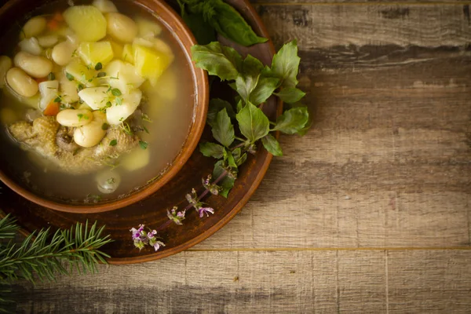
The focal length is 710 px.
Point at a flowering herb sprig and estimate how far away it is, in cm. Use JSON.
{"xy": [239, 120], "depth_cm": 42.6}
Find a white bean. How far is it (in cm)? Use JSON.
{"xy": [33, 64], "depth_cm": 42.3}
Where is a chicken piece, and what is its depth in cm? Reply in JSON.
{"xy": [62, 146], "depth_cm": 42.9}
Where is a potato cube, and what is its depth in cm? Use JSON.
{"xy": [85, 22], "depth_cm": 42.9}
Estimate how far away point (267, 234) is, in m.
0.48
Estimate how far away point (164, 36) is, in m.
0.44
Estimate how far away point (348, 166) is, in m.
0.48
